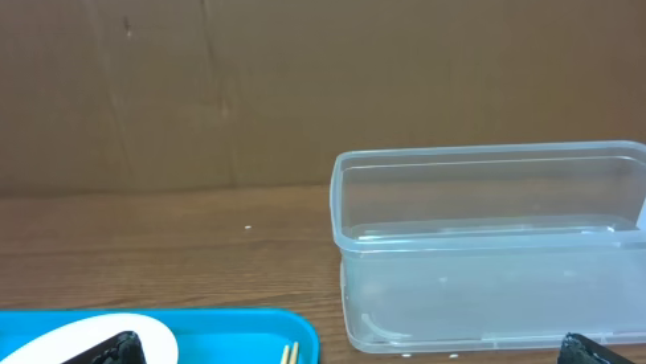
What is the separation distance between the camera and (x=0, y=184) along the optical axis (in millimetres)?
668

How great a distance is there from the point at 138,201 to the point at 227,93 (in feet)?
0.67

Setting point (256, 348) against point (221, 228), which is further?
point (221, 228)

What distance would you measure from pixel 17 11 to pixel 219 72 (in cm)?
25.1

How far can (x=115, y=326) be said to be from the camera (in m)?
0.31

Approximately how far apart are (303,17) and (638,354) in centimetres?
49.0

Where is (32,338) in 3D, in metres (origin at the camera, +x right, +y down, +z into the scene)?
(-0.248, 0.134, 0.374)

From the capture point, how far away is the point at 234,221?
0.55 meters

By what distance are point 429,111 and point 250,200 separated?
0.28m

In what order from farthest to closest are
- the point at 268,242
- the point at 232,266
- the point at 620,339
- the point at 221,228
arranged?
the point at 221,228
the point at 268,242
the point at 232,266
the point at 620,339

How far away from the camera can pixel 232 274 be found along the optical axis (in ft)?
1.46

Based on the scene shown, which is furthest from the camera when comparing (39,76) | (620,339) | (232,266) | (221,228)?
(39,76)

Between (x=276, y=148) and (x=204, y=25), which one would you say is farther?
(x=276, y=148)

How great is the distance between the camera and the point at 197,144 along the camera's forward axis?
62.5 centimetres

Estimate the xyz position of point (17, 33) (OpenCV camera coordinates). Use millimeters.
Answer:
(-385, -187, 569)

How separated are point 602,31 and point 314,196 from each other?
1.429 feet

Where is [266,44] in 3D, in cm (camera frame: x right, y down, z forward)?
(-7.1, -17.6, 56.1)

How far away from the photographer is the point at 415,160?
0.43 m

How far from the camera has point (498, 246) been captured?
274 mm

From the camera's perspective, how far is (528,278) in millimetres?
291

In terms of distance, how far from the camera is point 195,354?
0.34 metres

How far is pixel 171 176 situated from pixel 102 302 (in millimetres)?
262

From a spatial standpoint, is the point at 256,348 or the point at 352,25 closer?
the point at 256,348
